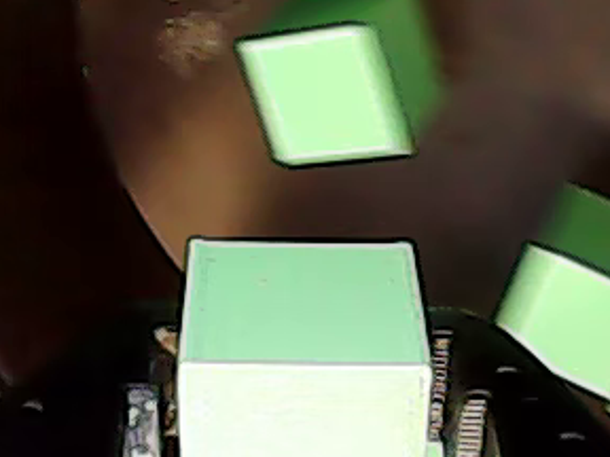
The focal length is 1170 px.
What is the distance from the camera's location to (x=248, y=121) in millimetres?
229

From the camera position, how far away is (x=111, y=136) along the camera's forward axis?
0.245m

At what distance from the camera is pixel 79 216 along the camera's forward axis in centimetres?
24.1

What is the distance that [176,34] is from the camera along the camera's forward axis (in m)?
0.226

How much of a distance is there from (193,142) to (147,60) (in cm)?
2.0

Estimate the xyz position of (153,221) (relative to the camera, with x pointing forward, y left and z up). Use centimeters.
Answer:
(25.3, 3.3, 0.1)

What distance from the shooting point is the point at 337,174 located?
0.227m

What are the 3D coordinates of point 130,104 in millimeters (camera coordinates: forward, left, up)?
(239, 36, 26)

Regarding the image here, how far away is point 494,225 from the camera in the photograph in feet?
0.710

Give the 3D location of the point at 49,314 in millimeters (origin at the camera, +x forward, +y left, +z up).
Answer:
(234, 52, -18)

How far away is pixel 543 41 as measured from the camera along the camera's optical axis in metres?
0.194

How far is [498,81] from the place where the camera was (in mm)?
202

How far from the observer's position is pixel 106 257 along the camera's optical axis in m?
0.245
